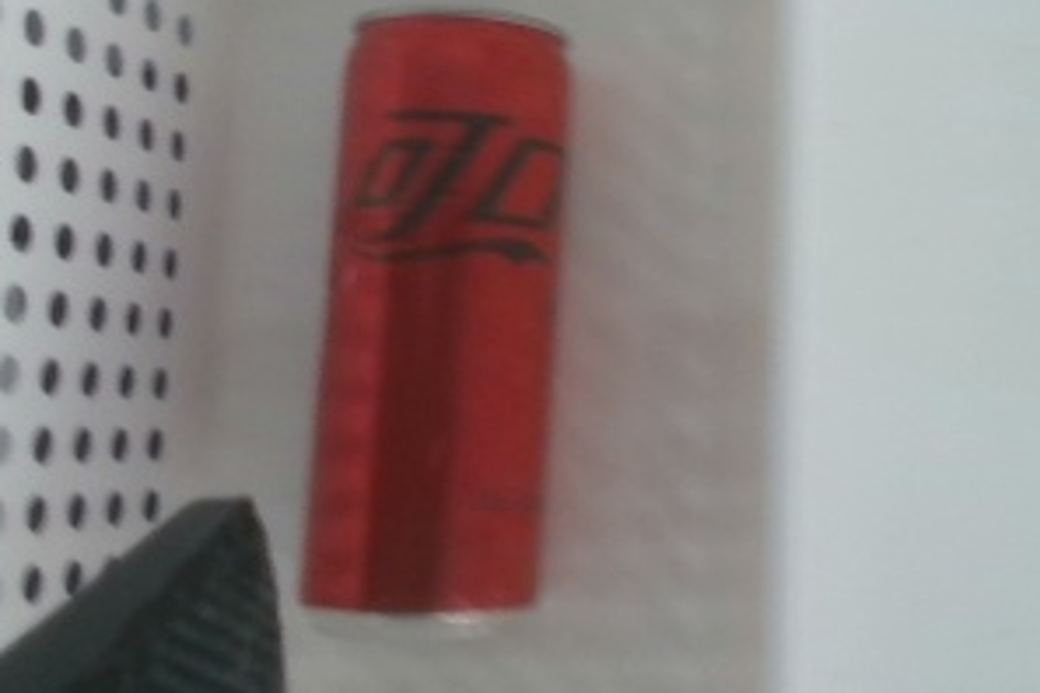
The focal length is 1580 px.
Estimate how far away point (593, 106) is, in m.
0.41
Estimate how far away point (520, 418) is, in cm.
35.8
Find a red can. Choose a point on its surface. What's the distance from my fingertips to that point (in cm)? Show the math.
Where the fingertips would meet: pixel (777, 601), depth ≈ 11.9 cm
Red can: pixel (425, 509), depth ≈ 34.1 cm
Forward = object depth - fingertip depth = 34.1 - 11.9 = 22.2 cm
Right of the fingertips ≈ -6.8 cm
Down from the fingertips ≈ 3.8 cm
Total distance = sqrt(forward^2 + right^2 + down^2) = sqrt(22.2^2 + (-6.8)^2 + 3.8^2) = 23.5 cm
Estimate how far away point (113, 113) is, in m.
0.37
